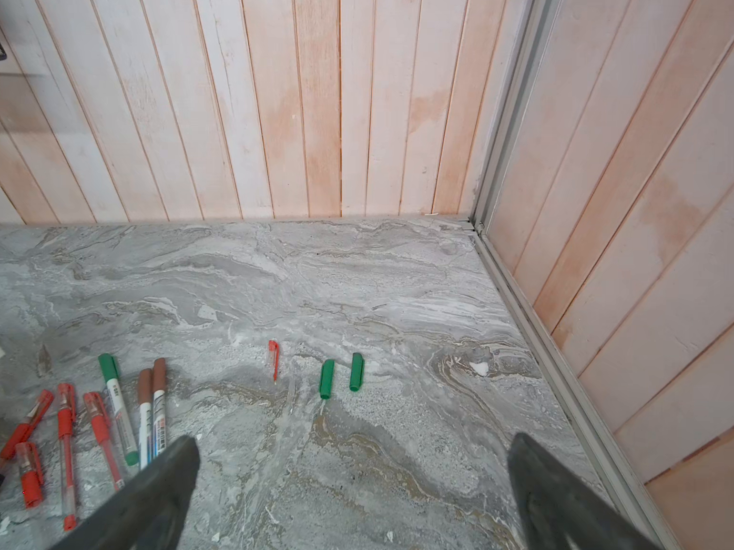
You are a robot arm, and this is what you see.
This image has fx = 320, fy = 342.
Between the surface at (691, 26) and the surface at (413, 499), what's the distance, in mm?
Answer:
Approximately 463mm.
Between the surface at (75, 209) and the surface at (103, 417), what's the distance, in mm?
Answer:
Approximately 483mm.
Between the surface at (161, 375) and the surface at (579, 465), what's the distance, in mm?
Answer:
Approximately 437mm.
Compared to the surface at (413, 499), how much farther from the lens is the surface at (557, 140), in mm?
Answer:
It's 175mm deeper.
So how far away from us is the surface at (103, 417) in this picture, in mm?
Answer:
The depth is 314mm.
